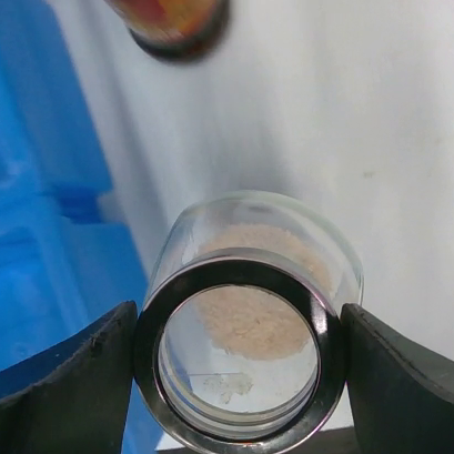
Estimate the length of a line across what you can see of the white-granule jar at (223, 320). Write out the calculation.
Real size ≈ 6.2 cm
Edges: (145, 304), (342, 345)
Size in the image = √((342 - 145)² + (345 - 304)²) = 201 px
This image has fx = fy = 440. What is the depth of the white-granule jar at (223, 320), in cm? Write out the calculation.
Depth = focal length · real size / size in the image = 440 · 6.2 / 201 = 13.6 cm
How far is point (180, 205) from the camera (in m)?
0.29
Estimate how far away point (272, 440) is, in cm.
14.1
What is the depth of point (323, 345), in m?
0.13
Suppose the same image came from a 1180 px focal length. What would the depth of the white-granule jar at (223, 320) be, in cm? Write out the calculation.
Depth = focal length · real size / size in the image = 1180 · 6.2 / 201 = 36.4 cm
